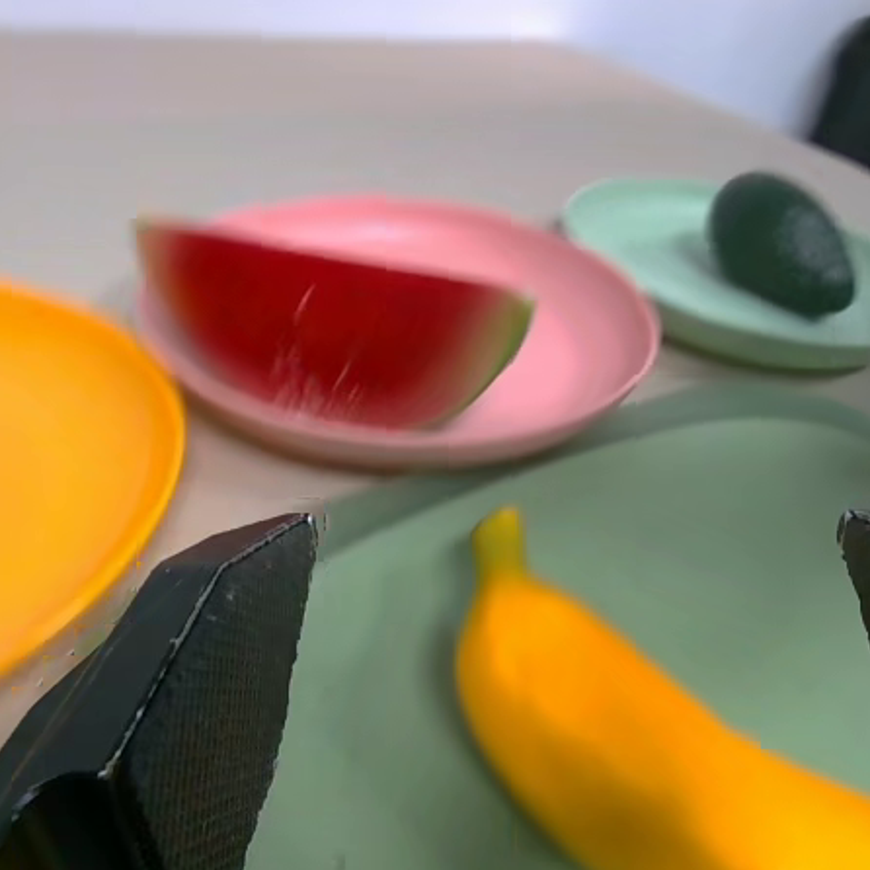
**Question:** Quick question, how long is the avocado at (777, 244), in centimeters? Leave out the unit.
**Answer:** 8.2

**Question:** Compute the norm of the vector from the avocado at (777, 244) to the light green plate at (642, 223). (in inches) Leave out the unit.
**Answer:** 3.5

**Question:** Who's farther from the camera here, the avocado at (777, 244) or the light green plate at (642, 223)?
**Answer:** light green plate

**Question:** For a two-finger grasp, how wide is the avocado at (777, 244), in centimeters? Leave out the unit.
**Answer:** 5.5

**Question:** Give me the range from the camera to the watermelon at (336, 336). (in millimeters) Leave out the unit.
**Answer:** 245

